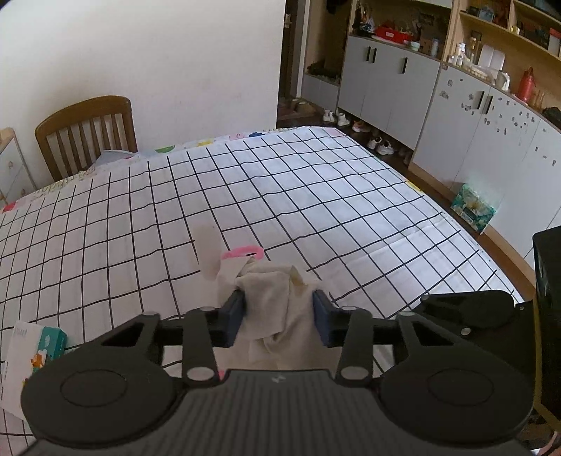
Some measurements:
Question: please estimate depth for the wooden chair seen at [88, 130]
I need it in millimeters. Roughly is fine.
Answer: 809 mm

Question: Between the spot at [425, 55] and the spot at [440, 229], which is further from where the shot was taken?
Answer: the spot at [425, 55]

Question: depth from camera for the spot at [193, 378]
I need it in millimeters. Roughly is fine.
Answer: 57 mm

Question: I'd like to know the distance between the spot at [374, 20] and the wooden chair seen at [88, 130]. I need it in millimeters. Roughly is fine.
Answer: 2581 mm

Question: How far back from the lens is the spot at [374, 20], in millimeters? Roughly is fine.
Answer: 1789 mm

Question: How do the spot at [404, 237] and the spot at [259, 292] compare, which is closer to the camera?
Answer: the spot at [259, 292]

Question: Estimate the camera's range to the spot at [317, 160]. I need it in millimeters. Roughly is fine.
Answer: 481 mm

